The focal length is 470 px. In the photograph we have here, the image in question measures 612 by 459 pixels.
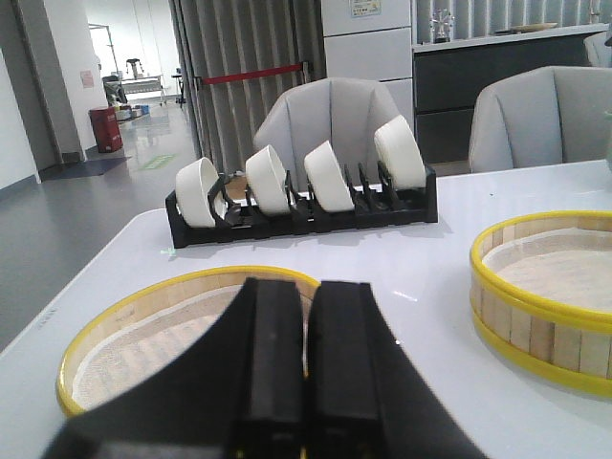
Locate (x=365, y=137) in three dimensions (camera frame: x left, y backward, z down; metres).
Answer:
(-0.193, -1.532, -0.233)

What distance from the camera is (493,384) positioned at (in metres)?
0.38

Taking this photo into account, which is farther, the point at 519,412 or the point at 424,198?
the point at 424,198

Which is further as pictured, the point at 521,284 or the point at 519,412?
the point at 521,284

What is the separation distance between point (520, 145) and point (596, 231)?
0.60 metres

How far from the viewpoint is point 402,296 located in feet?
1.69

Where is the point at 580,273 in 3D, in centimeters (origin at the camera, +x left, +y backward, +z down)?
(-26.7, -46.1, 6.3)

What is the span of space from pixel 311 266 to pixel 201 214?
0.651 ft

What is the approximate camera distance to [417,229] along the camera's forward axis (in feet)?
2.26

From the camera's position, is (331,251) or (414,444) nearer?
(414,444)

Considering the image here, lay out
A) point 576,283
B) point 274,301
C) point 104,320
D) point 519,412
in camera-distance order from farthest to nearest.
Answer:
point 576,283, point 104,320, point 519,412, point 274,301

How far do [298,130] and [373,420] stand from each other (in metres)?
1.55

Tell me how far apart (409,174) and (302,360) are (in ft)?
2.08

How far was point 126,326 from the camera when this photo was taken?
0.44m

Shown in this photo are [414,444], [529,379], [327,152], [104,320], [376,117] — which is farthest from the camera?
[376,117]

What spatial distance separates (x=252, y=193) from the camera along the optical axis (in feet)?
2.34

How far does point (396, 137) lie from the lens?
69.2cm

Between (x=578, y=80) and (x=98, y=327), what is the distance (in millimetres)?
1111

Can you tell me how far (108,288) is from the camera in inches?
24.06

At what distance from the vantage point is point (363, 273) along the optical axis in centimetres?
57.8

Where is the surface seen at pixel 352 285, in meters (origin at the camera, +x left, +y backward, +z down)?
(-0.011, -0.111, 0.018)

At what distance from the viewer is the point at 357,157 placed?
1.55 meters
